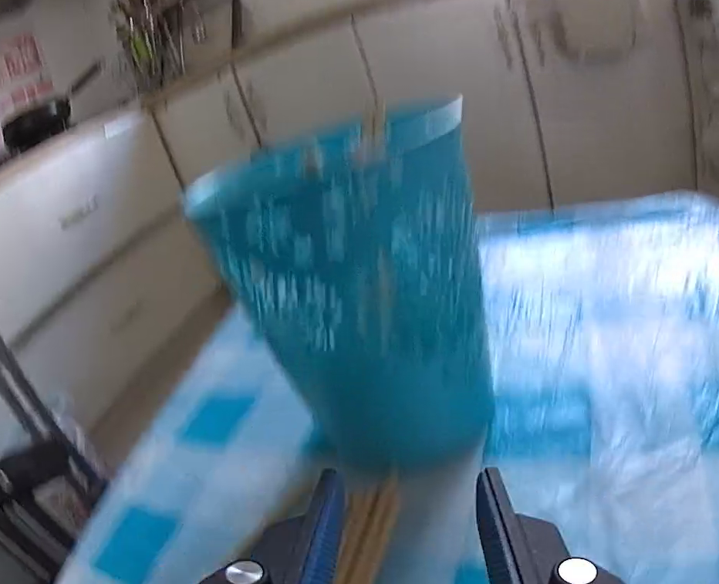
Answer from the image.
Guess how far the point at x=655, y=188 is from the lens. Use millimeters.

Approximately 948 millimeters.

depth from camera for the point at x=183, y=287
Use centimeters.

Approximately 148.6 centimeters.

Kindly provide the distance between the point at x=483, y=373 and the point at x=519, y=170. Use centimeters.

Approximately 96.4 centimeters.

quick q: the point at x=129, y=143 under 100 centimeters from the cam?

Nope.

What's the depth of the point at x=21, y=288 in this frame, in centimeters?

Approximately 93.8 centimeters.

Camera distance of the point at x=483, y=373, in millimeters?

Approximately 226 millimeters.

